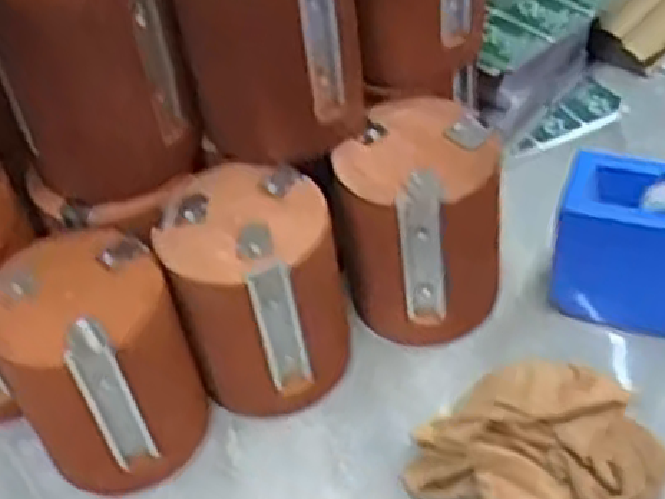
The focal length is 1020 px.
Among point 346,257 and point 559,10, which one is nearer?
point 346,257

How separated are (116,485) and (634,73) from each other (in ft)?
1.325

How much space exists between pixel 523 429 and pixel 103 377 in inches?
7.04

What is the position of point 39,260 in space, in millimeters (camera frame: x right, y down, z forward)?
(-129, 5, 458)

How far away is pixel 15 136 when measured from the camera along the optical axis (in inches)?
18.44

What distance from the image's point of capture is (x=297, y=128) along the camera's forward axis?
474 mm

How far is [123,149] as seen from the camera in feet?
1.524

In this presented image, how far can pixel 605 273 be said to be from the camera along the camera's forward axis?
50.0 cm

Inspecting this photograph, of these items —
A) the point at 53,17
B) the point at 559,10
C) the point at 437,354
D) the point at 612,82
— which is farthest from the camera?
the point at 612,82

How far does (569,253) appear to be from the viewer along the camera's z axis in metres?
0.502

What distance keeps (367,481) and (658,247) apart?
0.576ft

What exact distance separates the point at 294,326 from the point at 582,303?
0.155 m

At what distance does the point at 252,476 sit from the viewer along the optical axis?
485mm

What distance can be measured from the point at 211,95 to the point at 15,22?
90 mm

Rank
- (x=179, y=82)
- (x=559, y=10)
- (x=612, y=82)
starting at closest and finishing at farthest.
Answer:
(x=179, y=82), (x=559, y=10), (x=612, y=82)

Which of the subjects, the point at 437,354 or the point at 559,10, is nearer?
the point at 437,354

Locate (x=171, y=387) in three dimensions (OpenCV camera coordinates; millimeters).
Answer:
(-72, 62, 462)

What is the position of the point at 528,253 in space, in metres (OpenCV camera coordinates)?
(0.108, 0.002, 0.561)

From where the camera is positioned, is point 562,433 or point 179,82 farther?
point 179,82

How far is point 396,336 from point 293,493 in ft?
0.342

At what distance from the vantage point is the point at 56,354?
41.6 cm

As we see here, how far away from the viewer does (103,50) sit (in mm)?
437

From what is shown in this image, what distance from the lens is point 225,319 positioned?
0.457 m
